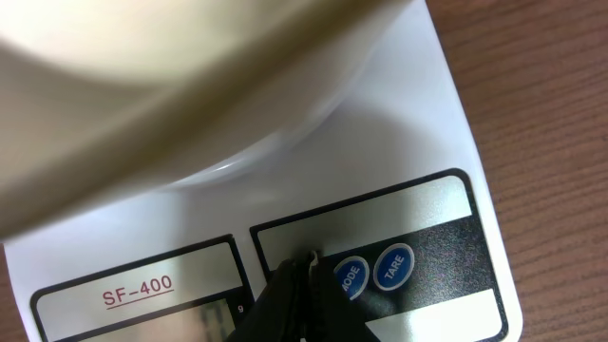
open gripper how much for the blue TARE button near (393, 267)?
1.6 centimeters.
Estimate, in the real 3D scene, the distance from the scale near (148, 270) to the blue TARE button near (393, 267).
8.2 centimeters.
Give me the depth of the scale near (148, 270).
10.4 centimeters.
The blue TARE button near (393, 267) — depth?
9.9 centimeters.
